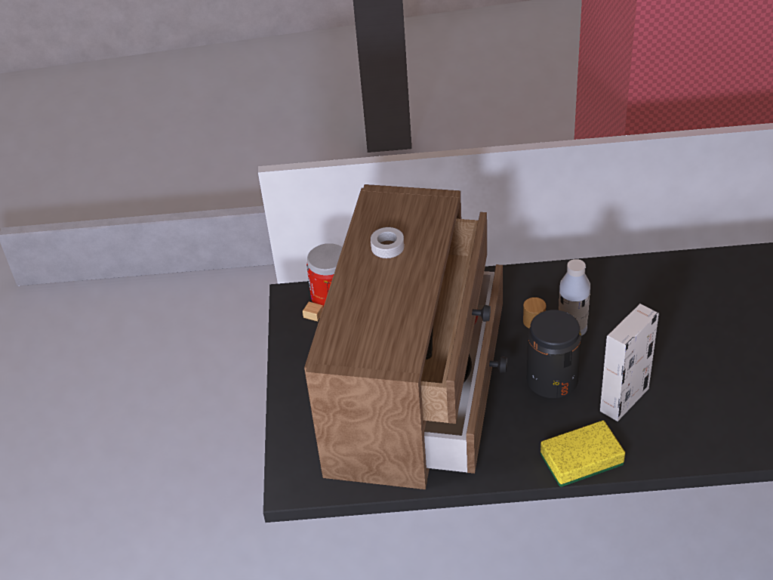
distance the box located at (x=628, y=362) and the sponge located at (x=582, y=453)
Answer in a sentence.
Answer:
They're about 0.16 m apart.
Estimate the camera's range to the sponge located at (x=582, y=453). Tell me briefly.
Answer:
Roughly 1.85 m from the viewpoint.
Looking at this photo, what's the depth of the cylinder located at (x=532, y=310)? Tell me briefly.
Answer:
Close to 2.07 m.
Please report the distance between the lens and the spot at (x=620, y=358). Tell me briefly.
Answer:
Around 1.83 m.
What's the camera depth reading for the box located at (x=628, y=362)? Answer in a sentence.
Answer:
The box located at (x=628, y=362) sits about 1.85 m away.
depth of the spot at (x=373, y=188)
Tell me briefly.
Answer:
About 2.01 m from the camera.
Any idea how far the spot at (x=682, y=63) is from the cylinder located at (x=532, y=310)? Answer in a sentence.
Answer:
My estimate is 0.78 m.
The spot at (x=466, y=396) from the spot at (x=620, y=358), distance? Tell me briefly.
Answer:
roughly 0.27 m
